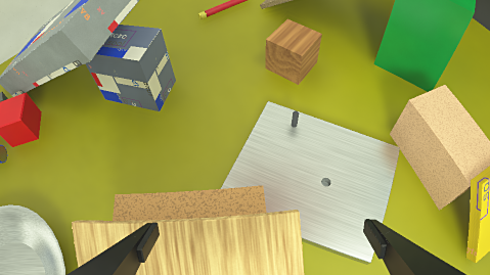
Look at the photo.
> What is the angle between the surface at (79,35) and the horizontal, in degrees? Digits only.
63
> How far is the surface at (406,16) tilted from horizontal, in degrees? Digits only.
90
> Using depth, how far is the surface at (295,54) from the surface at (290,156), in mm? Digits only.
104
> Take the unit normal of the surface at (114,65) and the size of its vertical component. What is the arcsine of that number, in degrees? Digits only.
0
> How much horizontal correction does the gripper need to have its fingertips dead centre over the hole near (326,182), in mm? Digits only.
94
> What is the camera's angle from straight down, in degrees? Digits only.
32
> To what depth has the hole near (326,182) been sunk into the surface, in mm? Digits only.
9
